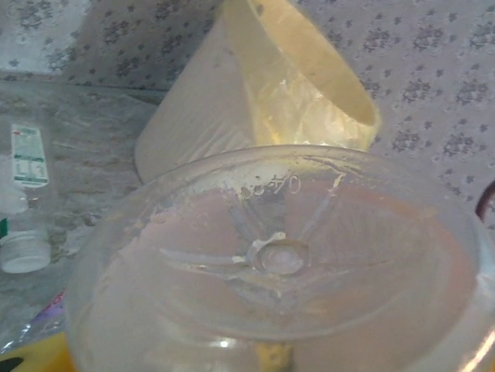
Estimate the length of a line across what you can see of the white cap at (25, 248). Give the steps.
Physical size ≈ 4.1 cm
Edges: (25, 231), (25, 272)
Size in pixels = 272 - 231 = 41 px
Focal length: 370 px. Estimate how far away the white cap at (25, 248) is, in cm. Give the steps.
Depth = focal length * physical size / size in pixels = 370 * 4.1 / 41 = 37.0 cm
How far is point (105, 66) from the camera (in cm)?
59.9
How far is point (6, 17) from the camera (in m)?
0.431
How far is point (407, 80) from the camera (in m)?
0.628
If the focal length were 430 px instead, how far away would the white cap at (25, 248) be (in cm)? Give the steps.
Depth = focal length * physical size / size in pixels = 430 * 4.1 / 41 = 43.0 cm
